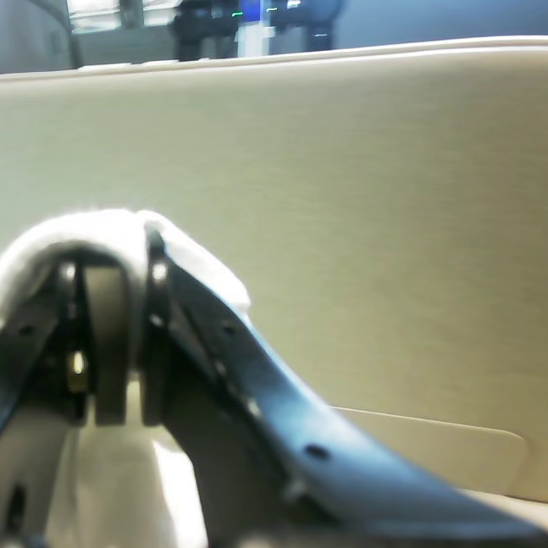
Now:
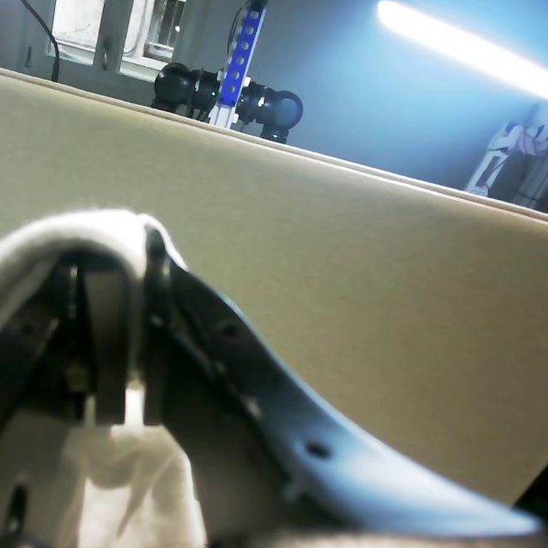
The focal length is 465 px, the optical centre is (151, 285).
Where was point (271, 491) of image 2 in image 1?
on the gripper
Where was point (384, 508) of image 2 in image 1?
on the gripper
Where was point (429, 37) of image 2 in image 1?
out of view
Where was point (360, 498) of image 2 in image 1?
on the gripper
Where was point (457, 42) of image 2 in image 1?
out of view
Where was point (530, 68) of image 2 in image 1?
out of view
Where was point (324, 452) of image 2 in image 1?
on the gripper
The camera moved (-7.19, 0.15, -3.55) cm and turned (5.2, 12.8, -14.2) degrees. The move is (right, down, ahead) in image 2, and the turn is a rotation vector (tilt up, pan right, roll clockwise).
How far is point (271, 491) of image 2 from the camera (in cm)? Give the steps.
In image 1: it moves with the camera, so can't triangulate
Depth by eye ≈ 6.0 cm
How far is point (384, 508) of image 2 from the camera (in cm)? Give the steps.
In image 1: it moves with the camera, so can't triangulate
Depth by eye ≈ 5.1 cm
